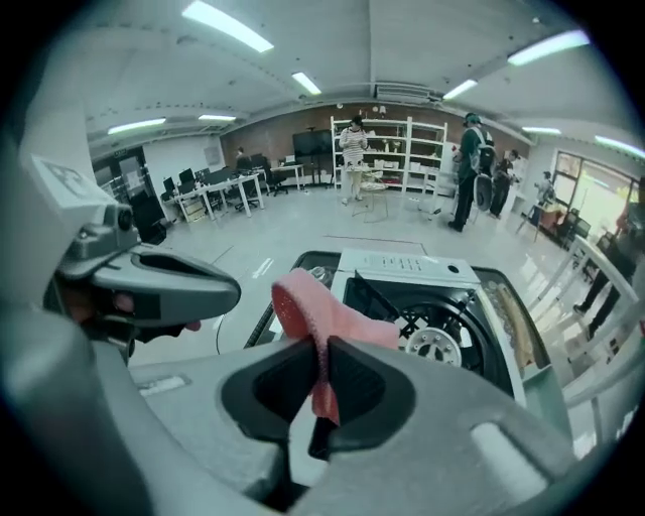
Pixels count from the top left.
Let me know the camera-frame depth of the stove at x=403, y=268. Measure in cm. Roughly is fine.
24 centimeters
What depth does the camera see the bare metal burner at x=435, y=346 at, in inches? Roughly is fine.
6 inches
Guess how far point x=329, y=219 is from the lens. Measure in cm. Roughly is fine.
235 centimeters
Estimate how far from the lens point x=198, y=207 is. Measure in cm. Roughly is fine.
331 centimeters
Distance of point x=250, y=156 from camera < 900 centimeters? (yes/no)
yes
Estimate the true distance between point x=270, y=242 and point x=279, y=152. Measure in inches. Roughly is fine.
158 inches
